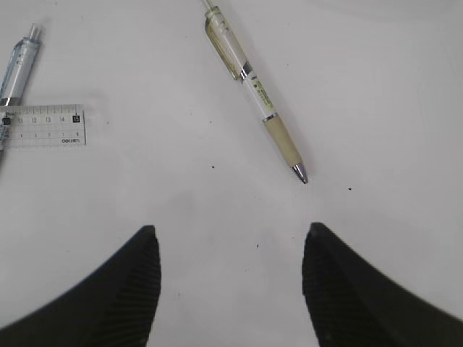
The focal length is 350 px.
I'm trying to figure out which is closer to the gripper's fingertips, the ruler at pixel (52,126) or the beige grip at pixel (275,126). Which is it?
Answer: the beige grip
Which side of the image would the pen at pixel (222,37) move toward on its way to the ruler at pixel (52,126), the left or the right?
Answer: left
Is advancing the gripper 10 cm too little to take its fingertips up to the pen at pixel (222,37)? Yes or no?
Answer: yes
